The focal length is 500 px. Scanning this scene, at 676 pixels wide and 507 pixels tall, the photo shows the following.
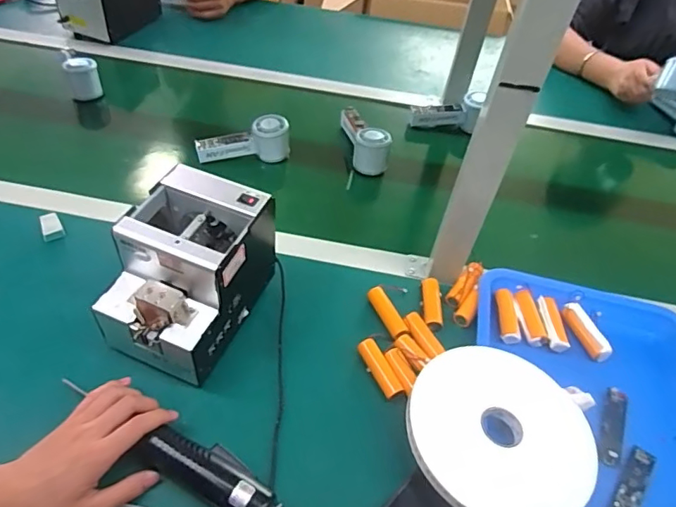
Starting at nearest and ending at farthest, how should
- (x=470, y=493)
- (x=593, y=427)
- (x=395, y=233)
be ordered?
(x=470, y=493) < (x=593, y=427) < (x=395, y=233)

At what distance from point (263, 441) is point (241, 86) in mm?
1028

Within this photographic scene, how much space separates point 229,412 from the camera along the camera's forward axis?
532 mm

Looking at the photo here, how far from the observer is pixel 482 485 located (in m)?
0.461

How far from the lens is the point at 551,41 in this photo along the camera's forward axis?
1.460ft

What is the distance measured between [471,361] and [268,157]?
47.6 cm

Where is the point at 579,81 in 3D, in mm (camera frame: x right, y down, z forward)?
(533, -380, 1132)

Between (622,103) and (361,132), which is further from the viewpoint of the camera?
(622,103)

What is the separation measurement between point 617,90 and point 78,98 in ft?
3.489

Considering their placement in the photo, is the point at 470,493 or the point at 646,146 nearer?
the point at 470,493

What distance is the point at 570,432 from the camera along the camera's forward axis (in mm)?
513

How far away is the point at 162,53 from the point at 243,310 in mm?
713

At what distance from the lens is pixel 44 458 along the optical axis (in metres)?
0.439

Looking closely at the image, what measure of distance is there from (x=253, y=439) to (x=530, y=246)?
51.7 centimetres

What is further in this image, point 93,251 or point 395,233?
point 395,233

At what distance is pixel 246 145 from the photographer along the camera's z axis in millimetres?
817

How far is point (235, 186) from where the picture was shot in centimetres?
55.8

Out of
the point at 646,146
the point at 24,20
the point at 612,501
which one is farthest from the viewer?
the point at 24,20

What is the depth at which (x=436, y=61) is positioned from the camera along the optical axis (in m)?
1.107

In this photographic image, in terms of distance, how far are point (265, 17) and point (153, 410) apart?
0.988m

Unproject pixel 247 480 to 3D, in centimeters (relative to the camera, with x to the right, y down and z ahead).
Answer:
(-8.2, 20.6, 45.1)

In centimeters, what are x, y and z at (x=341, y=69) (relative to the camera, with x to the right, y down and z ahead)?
(0.6, -38.9, 106.1)

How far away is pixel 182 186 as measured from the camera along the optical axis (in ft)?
1.833
